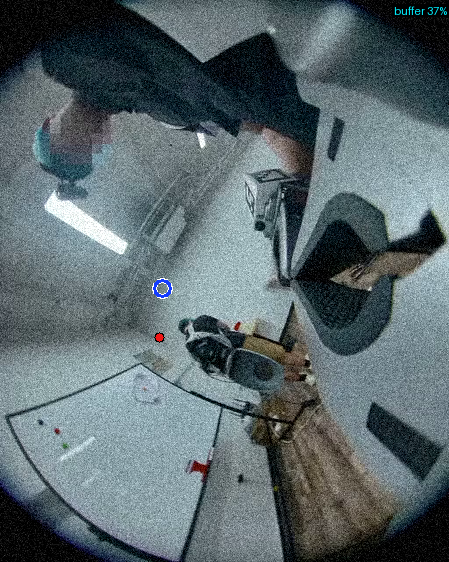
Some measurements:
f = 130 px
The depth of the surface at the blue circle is 2.8m.
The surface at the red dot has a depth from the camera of 2.5m.
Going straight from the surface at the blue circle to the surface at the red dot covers 1.1m.
